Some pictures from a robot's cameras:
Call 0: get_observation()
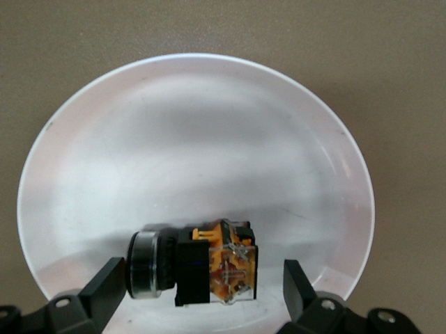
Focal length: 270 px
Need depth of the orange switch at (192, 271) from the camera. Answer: ~5.3 inches
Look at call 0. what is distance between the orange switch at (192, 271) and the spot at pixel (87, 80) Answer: ~4.4 inches
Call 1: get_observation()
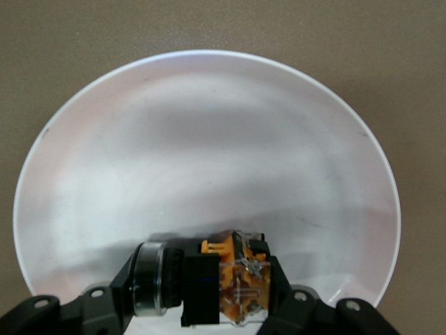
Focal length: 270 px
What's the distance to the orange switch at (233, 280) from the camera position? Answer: ~4.8 inches
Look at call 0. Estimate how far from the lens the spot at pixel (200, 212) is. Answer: ~6.2 inches
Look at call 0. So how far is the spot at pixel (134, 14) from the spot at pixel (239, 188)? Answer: ~4.1 inches
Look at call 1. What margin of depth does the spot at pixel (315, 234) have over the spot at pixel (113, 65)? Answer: ~0.9 inches
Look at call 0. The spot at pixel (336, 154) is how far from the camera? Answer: ~5.5 inches
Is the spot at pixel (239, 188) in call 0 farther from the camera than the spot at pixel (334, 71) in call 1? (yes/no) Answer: yes
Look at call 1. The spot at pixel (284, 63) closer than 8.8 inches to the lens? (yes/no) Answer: yes
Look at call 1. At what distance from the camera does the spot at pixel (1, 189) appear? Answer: ~5.6 inches
